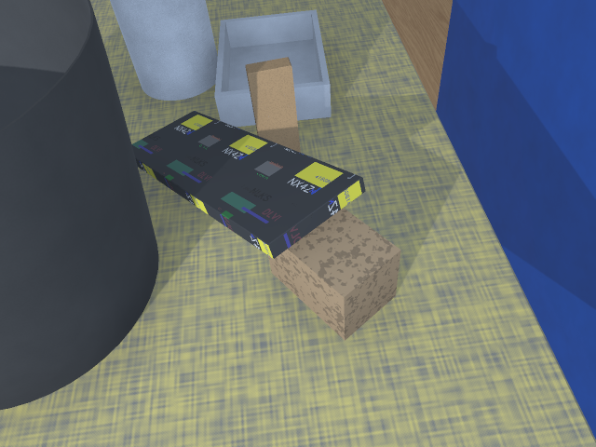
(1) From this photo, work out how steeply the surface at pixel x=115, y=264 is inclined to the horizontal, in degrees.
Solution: 83 deg
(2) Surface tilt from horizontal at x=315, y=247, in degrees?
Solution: 0 deg
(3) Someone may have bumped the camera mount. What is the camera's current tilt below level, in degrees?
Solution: 49 deg
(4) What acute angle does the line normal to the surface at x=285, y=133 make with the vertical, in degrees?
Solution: 90 deg
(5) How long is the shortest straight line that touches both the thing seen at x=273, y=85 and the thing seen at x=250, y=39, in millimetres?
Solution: 36 mm
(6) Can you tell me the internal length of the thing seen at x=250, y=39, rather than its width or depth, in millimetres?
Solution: 129 mm
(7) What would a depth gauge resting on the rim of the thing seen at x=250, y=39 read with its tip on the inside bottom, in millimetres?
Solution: 30 mm
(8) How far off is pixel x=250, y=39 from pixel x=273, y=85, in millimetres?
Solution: 198 mm
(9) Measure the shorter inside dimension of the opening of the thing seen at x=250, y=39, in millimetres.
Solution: 92 mm
